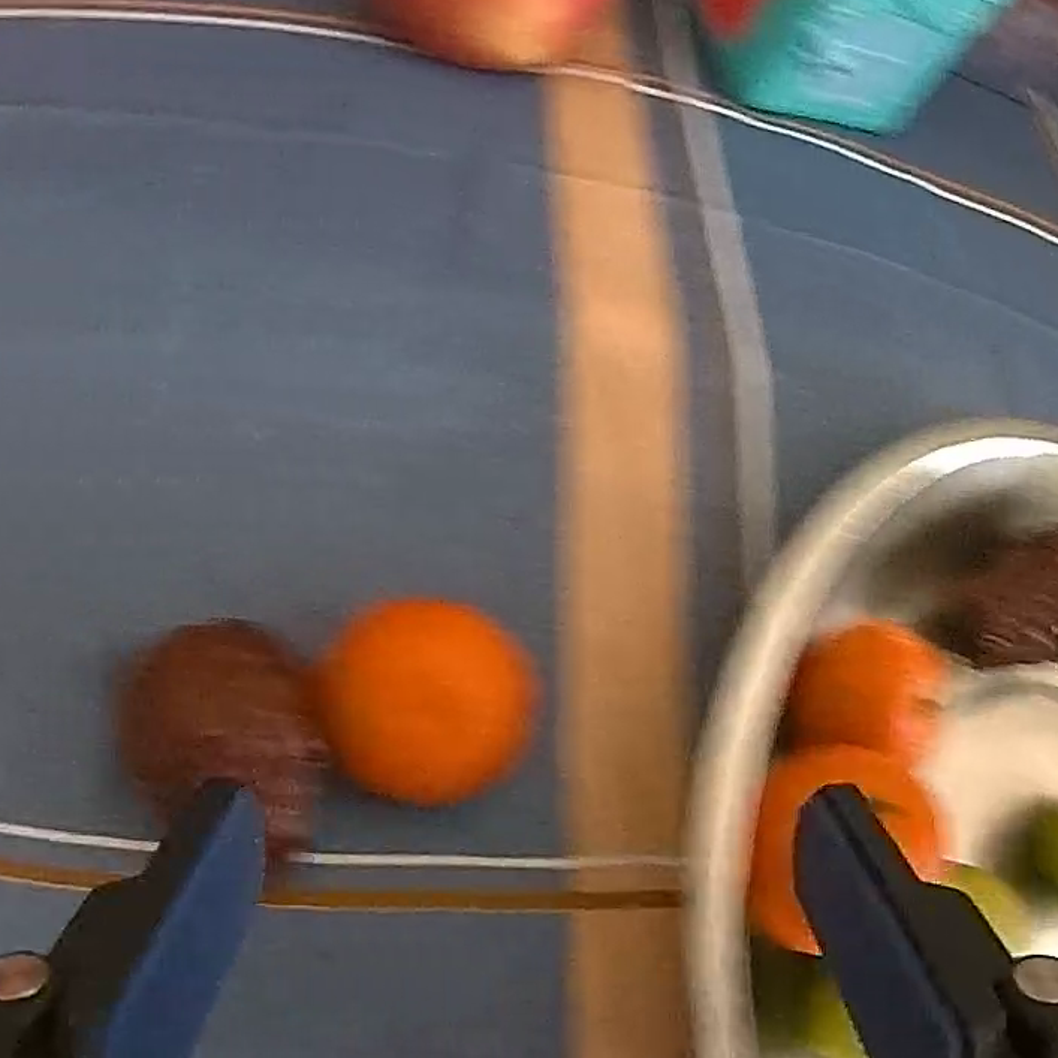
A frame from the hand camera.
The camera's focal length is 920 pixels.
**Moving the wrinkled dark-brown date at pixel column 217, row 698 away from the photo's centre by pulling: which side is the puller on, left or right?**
left

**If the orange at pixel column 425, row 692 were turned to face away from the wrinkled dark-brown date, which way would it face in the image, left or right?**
right

